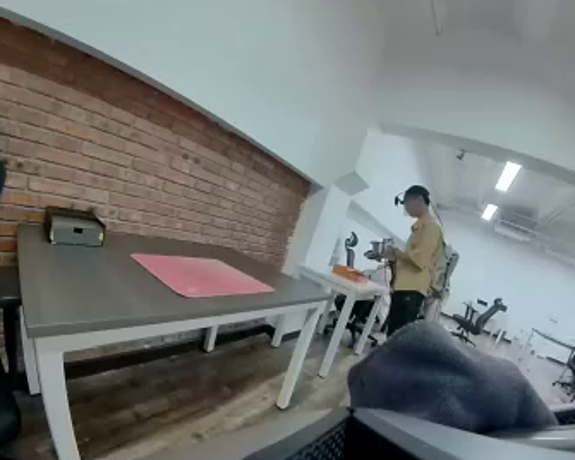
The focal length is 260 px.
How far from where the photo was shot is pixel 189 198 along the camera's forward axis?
4.831ft

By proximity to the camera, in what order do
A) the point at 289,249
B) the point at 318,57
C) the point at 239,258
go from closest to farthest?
1. the point at 239,258
2. the point at 318,57
3. the point at 289,249

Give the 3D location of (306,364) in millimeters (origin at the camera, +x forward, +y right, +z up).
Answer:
(1893, 119, -1073)

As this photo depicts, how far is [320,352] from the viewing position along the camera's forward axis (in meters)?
2.17

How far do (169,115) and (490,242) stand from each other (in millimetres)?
6390

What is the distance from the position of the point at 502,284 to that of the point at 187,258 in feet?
20.79

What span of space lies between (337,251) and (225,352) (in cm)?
154.6

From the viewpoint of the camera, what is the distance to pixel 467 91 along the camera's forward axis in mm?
1704

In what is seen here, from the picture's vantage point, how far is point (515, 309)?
4.24m

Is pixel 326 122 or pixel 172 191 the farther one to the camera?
pixel 326 122

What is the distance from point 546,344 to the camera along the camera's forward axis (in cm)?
366.1

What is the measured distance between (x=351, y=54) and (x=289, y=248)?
5.541ft

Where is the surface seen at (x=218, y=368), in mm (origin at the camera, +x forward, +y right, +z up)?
(1573, -489, -885)

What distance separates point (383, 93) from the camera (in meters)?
2.18

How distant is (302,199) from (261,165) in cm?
58.6

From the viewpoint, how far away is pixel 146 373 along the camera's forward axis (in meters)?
1.32

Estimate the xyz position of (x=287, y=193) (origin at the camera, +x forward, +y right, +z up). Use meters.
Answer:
(2.104, -0.003, 0.292)

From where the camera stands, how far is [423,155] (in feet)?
13.65

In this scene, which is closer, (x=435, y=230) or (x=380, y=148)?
(x=435, y=230)

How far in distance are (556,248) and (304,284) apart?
6.42m

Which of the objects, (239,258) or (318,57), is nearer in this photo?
(239,258)

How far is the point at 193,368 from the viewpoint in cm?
149.9

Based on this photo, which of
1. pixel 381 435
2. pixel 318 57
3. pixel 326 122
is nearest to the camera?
pixel 381 435
